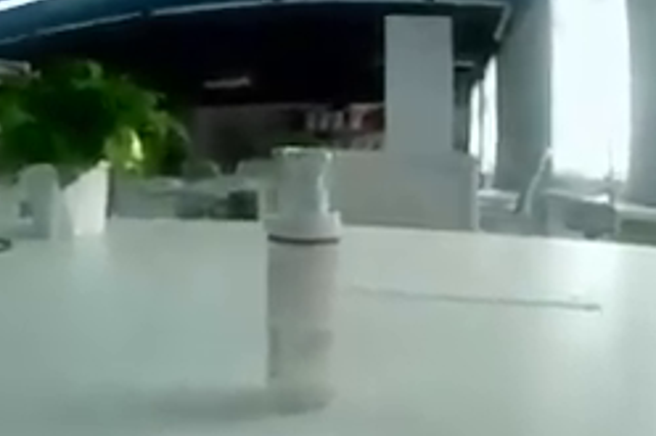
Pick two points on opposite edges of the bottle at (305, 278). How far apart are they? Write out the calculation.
Actual span ≈ 3.0 cm
Edges: (268, 278), (334, 278)
Span in pixels = 334 - 268 = 66 px
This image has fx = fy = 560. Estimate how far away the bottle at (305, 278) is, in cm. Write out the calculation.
Depth = focal length · actual span / span in pixels = 560 · 3.0 / 66 = 25.5 cm
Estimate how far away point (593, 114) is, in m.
2.770
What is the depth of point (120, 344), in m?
0.362
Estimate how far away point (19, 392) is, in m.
0.269
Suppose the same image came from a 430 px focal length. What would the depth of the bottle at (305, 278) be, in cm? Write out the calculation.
Depth = focal length · actual span / span in pixels = 430 · 3.0 / 66 = 19.5 cm
